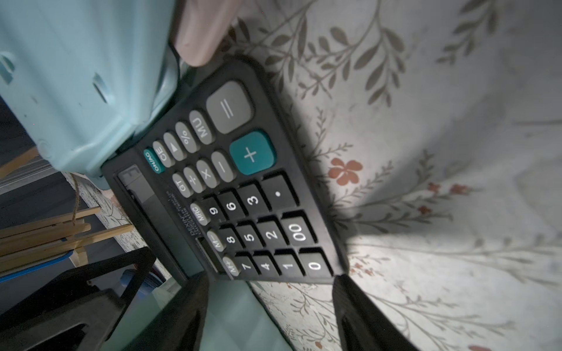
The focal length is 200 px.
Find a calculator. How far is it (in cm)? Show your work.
Location: (211, 183)
Edges: (174, 105), (265, 280)
Apparent size = √((265 − 174)² + (280 − 105)²) = 197 px
Real size ≈ 11.7 cm
Distance = focal length × real size / apparent size = 200 × 11.7 / 197 = 11.9 cm
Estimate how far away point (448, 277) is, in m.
0.086
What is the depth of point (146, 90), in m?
0.078
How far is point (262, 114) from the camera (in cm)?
8.5
